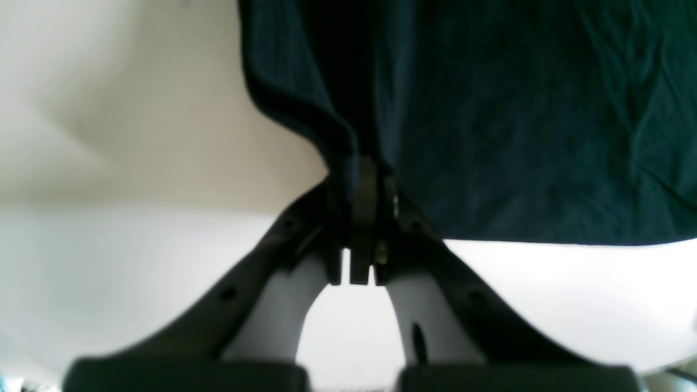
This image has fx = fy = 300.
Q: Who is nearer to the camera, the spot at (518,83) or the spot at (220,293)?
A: spot at (220,293)
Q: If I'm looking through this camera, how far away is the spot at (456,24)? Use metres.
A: 0.168
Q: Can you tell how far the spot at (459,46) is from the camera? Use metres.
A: 0.171
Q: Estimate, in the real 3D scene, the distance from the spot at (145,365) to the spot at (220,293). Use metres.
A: 0.022
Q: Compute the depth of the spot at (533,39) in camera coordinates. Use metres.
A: 0.181
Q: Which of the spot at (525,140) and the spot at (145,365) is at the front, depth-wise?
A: spot at (145,365)
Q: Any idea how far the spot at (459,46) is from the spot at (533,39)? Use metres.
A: 0.051
